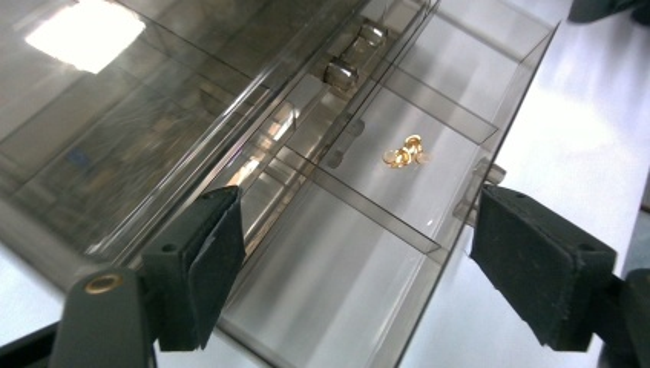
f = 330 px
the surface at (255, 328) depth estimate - 6.7 in
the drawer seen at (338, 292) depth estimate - 7.2 in
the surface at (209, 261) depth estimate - 2.9 in
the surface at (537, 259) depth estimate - 2.9 in
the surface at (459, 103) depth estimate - 9.4 in
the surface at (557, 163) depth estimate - 8.9 in
